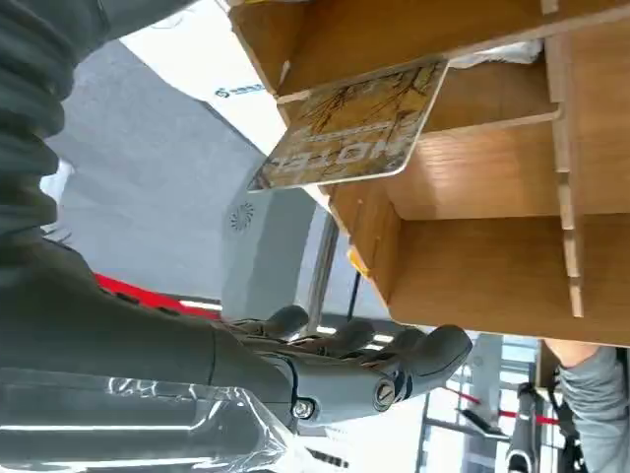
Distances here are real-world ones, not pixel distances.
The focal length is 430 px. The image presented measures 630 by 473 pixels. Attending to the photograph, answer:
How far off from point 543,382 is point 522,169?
6.609ft

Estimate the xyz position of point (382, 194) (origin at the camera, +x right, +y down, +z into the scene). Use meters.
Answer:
(0.038, -0.023, 0.238)

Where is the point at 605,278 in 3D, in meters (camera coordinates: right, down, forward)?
(0.133, 0.019, 0.186)

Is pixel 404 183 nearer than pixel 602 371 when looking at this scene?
Yes

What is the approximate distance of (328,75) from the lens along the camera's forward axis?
0.157 meters

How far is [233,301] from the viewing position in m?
1.144

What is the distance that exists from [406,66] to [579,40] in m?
0.066

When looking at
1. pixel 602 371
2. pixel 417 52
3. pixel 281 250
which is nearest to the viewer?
pixel 417 52

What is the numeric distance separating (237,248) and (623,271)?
108.6cm

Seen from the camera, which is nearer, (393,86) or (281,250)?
(393,86)

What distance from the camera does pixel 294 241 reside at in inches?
49.91

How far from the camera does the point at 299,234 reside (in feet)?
4.210

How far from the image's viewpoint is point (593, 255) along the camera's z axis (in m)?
0.193

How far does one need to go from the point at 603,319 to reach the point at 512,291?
0.041 metres

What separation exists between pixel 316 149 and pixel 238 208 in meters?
1.166

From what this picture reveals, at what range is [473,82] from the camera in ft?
0.488

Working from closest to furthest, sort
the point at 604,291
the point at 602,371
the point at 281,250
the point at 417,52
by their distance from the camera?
1. the point at 417,52
2. the point at 604,291
3. the point at 602,371
4. the point at 281,250

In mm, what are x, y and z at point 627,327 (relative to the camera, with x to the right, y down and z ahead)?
(135, 39, 174)

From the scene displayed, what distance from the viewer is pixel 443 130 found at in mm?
146

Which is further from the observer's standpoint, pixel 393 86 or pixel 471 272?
pixel 471 272

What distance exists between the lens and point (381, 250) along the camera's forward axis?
23.5 centimetres

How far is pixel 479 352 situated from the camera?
9.840 feet
